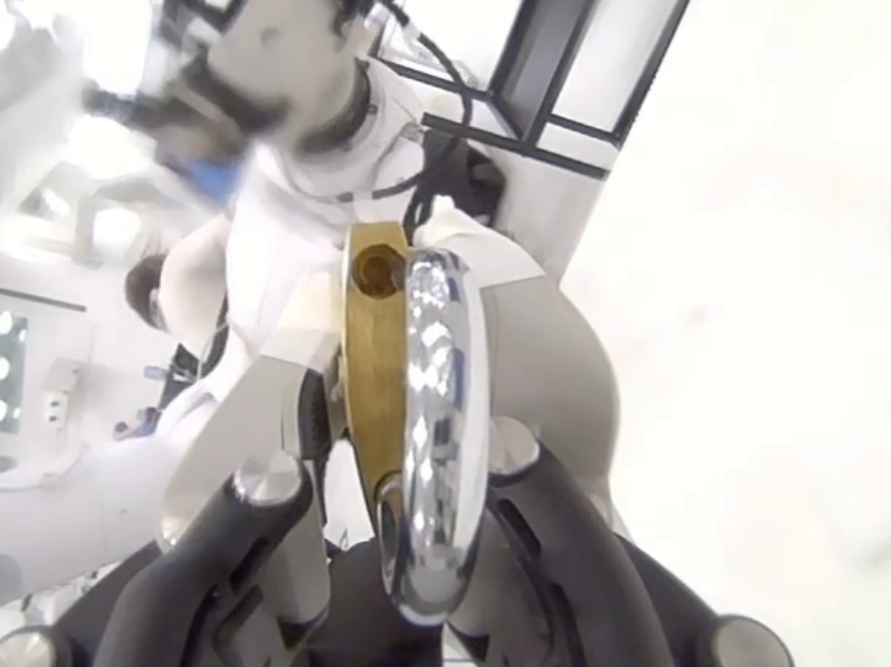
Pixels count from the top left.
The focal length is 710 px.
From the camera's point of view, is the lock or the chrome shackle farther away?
The lock
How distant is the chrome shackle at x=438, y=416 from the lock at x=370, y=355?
0.024 m
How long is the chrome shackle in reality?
0.045 m
